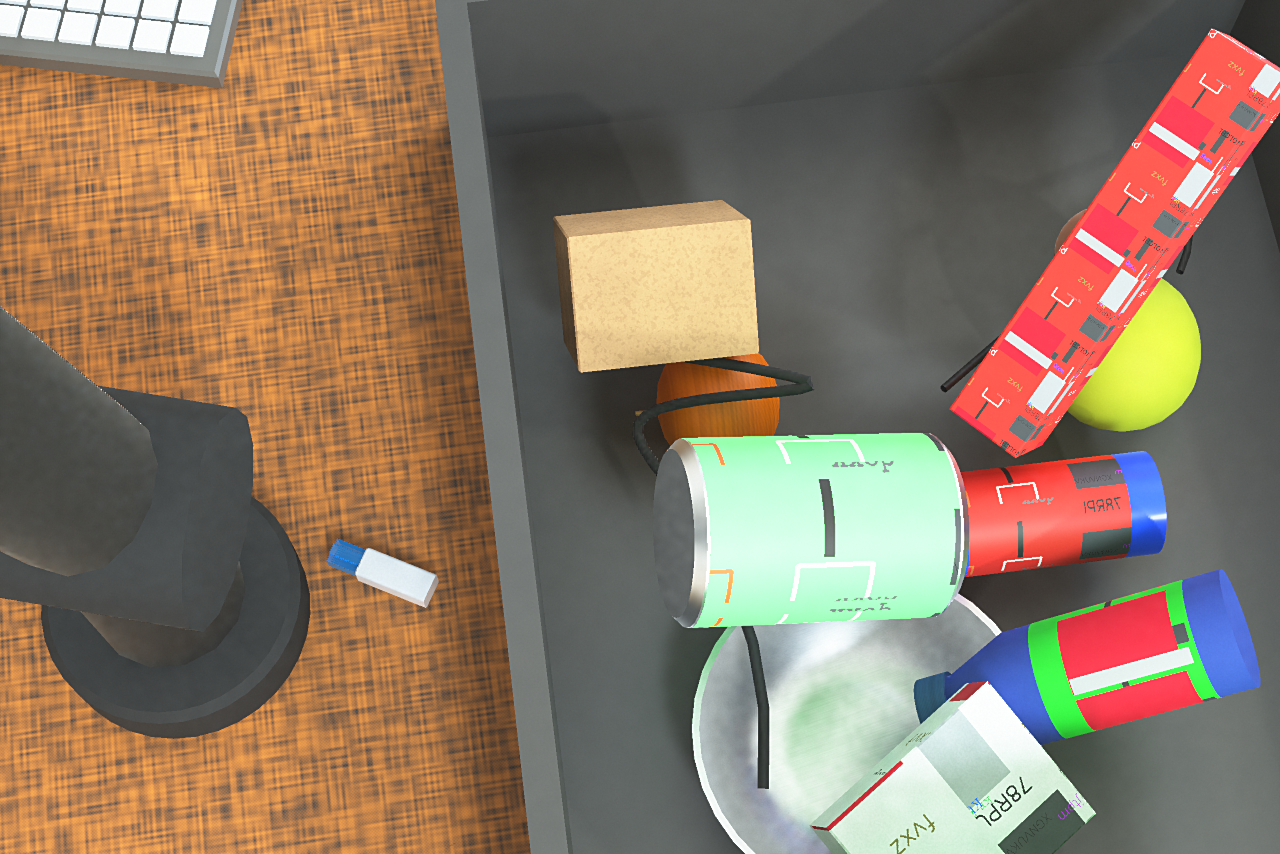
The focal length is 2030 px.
A string stretched from the box at x=959, y=789 to the surface at x=1150, y=200 would measure 24 cm.
A string stretched from the bottle at x=1113, y=660 to the plug at x=384, y=572 would measure 32 cm.
A string stretched from the surface at x=591, y=736 to the surface at x=994, y=801 would measure 19 cm.
